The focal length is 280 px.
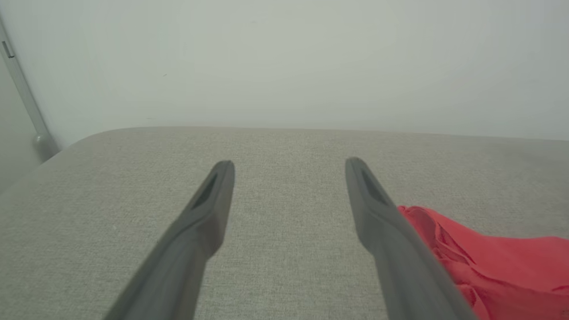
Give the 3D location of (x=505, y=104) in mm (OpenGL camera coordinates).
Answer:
(546, 138, -650)

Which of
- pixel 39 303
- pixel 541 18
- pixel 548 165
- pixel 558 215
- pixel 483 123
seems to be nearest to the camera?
pixel 39 303

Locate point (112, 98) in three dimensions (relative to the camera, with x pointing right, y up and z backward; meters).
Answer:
(-0.432, 0.156, -0.727)

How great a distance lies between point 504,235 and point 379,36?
1.550ft

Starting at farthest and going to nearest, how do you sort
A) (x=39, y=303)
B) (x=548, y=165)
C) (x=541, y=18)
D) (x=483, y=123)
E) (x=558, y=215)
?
(x=483, y=123) → (x=541, y=18) → (x=548, y=165) → (x=558, y=215) → (x=39, y=303)

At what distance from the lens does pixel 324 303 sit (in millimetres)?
227

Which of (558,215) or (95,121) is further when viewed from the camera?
(95,121)

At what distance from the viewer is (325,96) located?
0.673 meters

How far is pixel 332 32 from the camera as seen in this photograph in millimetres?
599

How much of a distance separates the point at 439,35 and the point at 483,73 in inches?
5.82

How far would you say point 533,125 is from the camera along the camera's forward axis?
67.3 cm

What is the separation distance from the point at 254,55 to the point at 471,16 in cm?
48.0

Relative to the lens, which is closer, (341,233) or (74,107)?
(341,233)

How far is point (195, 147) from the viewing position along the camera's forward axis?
0.451 meters

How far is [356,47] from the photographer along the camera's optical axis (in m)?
0.610

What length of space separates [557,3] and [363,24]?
418mm

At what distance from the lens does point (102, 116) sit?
0.757m

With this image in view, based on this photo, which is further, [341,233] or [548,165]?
[548,165]

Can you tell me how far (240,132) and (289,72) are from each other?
0.754ft

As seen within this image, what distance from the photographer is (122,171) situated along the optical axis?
39.5 cm

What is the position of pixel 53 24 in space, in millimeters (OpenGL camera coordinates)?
(-525, 306, -640)

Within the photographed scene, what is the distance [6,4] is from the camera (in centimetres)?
62.3

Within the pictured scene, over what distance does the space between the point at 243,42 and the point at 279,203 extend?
0.441 metres
